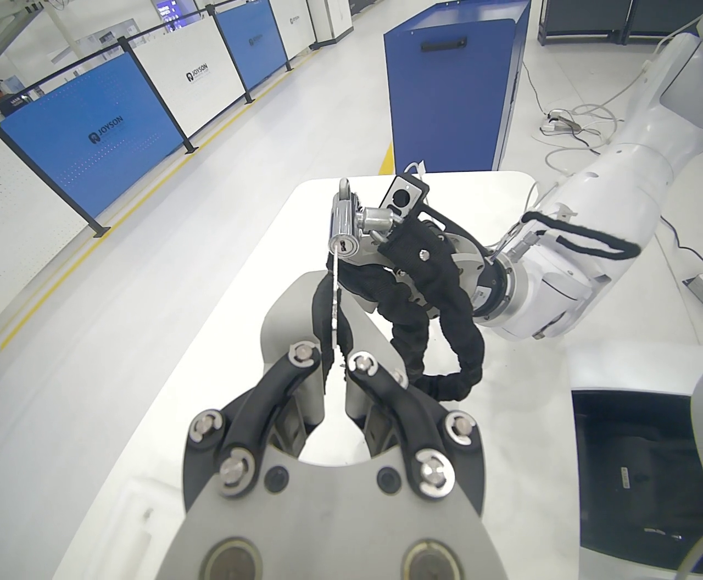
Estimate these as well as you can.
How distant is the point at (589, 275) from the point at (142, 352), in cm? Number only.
173.1
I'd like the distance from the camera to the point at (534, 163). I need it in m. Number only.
1.558
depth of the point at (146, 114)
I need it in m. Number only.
2.525
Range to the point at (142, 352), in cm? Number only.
136.1
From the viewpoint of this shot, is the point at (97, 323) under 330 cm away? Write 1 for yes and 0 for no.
1
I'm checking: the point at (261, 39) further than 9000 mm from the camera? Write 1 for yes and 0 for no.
0
